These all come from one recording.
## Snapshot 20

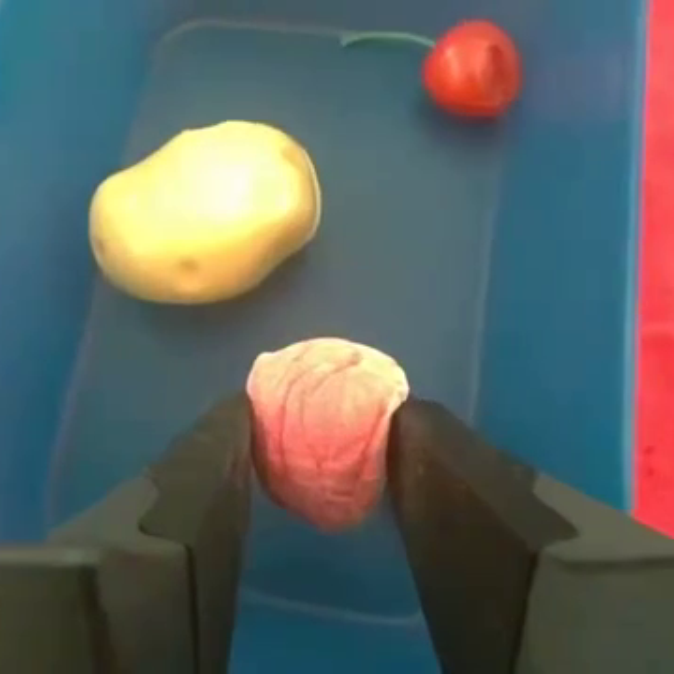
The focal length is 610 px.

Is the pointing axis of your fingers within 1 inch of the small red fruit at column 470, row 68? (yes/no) No.
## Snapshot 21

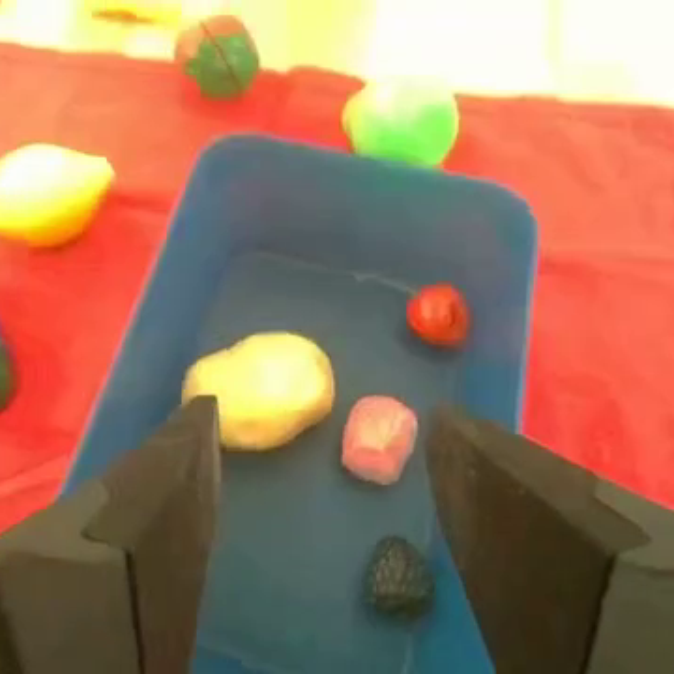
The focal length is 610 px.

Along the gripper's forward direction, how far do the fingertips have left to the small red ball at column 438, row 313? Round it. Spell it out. Six inches.
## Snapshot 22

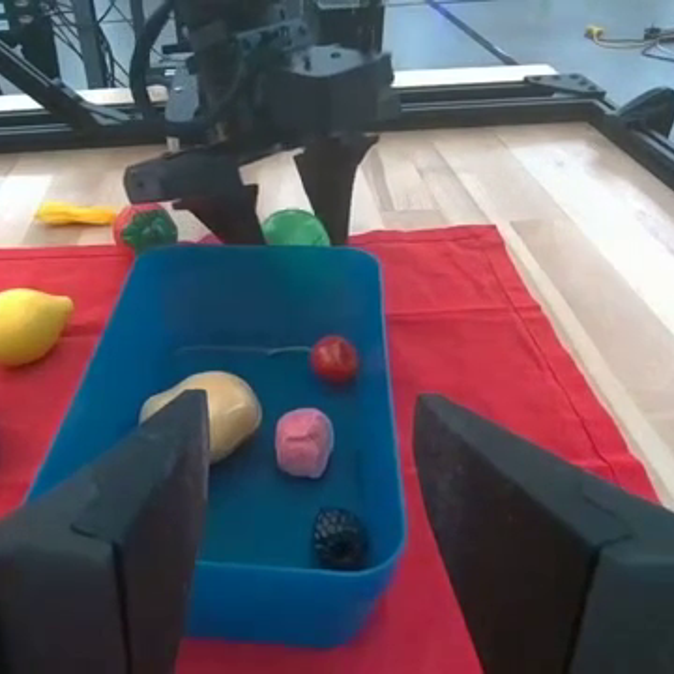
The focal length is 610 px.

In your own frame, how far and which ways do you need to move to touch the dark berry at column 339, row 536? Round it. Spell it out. Right by one inch, down by four inches, forward by four inches.
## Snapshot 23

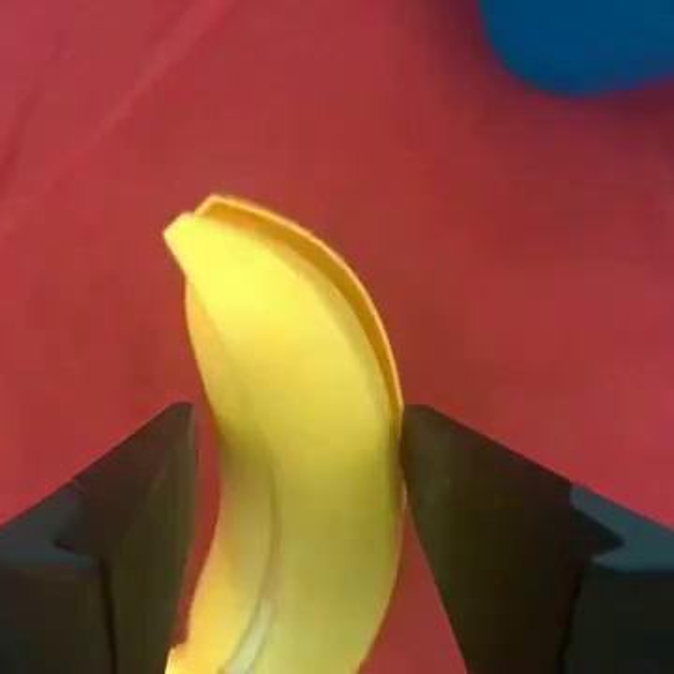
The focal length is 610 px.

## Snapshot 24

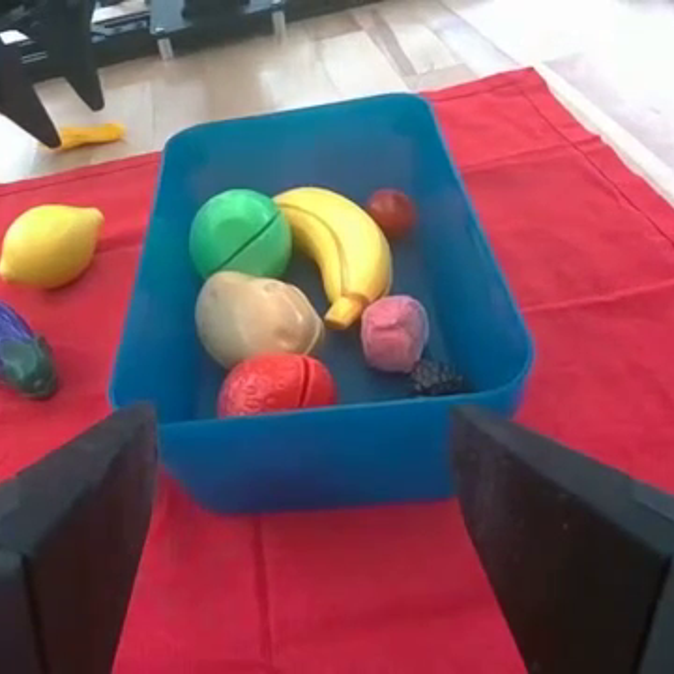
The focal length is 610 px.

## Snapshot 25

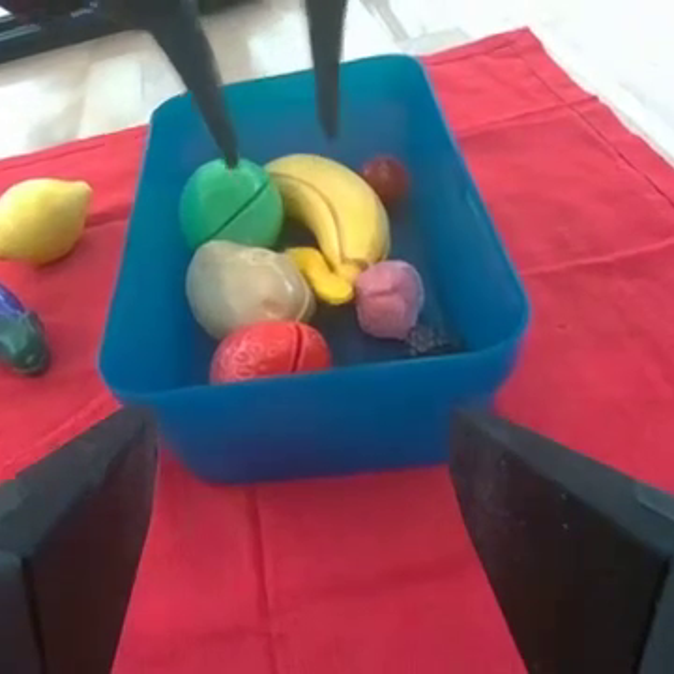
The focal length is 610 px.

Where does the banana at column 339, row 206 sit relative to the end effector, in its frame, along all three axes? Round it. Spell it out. Right by one inch, up by one inch, forward by seven inches.
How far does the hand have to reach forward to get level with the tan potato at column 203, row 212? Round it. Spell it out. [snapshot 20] Two inches.
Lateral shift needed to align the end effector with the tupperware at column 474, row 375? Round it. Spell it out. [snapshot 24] Right by three inches.
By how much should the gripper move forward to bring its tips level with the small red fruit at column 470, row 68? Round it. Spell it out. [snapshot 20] Three inches.
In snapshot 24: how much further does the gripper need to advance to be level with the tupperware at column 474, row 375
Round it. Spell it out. Four inches.
